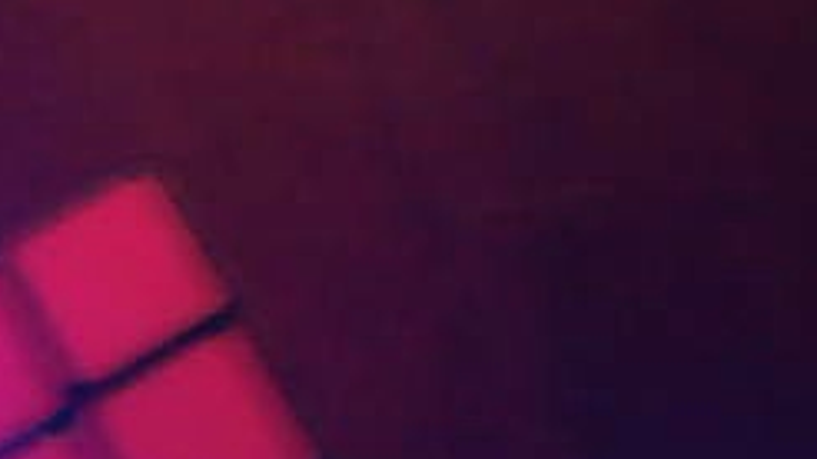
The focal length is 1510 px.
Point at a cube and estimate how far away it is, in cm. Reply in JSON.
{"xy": [114, 271], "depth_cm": 16.0}
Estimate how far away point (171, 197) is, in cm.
22.4
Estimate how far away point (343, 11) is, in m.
0.230
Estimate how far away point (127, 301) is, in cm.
15.9
